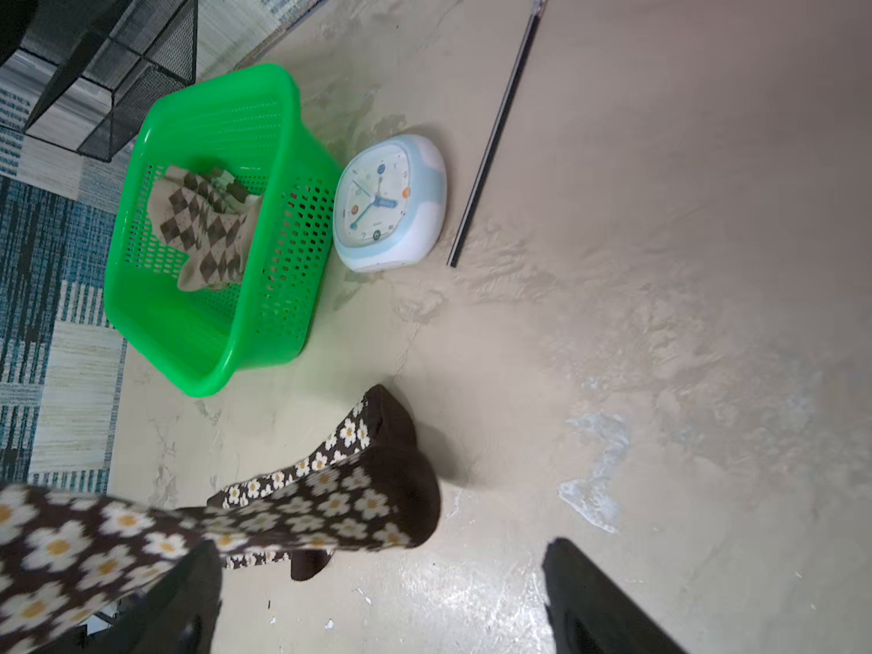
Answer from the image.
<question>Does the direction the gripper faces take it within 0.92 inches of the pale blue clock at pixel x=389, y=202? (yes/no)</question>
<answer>No.</answer>
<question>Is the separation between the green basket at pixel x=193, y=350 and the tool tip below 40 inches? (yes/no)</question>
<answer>Yes.</answer>
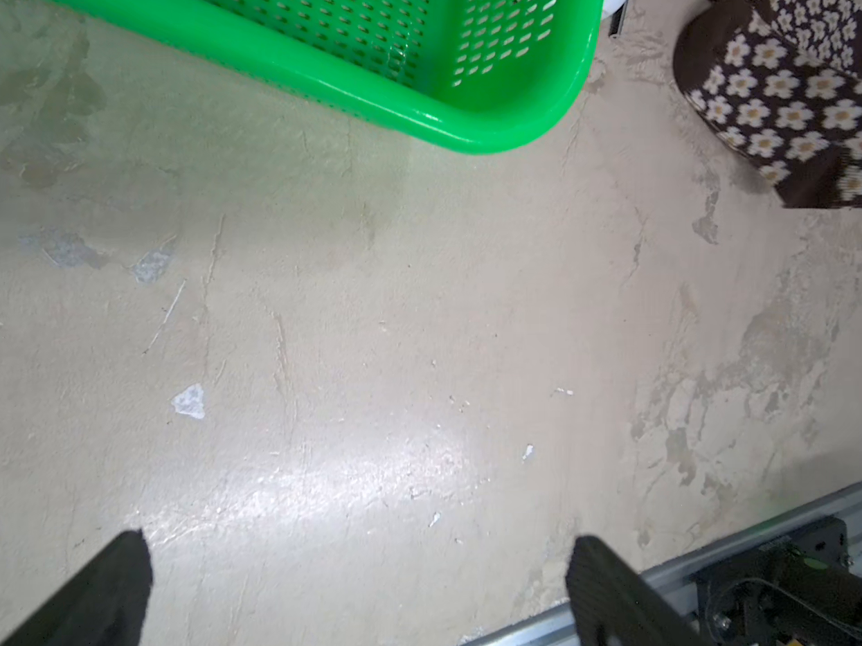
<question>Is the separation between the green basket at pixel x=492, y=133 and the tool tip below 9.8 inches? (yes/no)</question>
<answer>Yes.</answer>
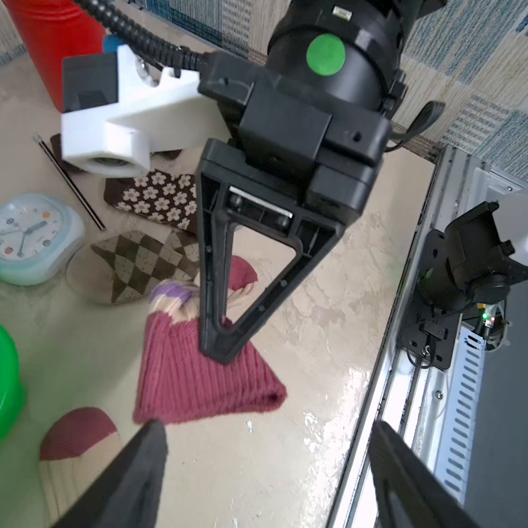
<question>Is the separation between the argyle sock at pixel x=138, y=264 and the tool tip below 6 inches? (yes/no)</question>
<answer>No.</answer>
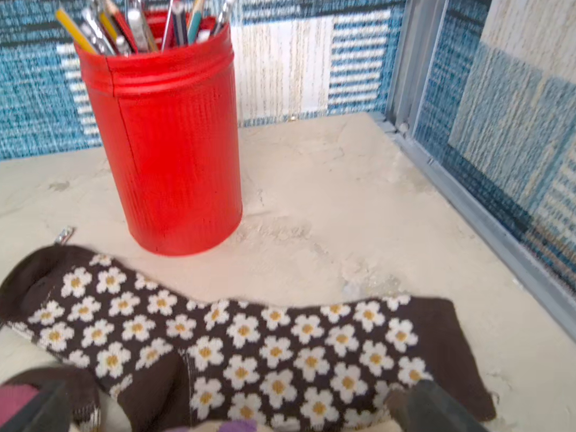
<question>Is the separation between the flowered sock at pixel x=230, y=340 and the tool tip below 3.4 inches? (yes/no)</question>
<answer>No.</answer>
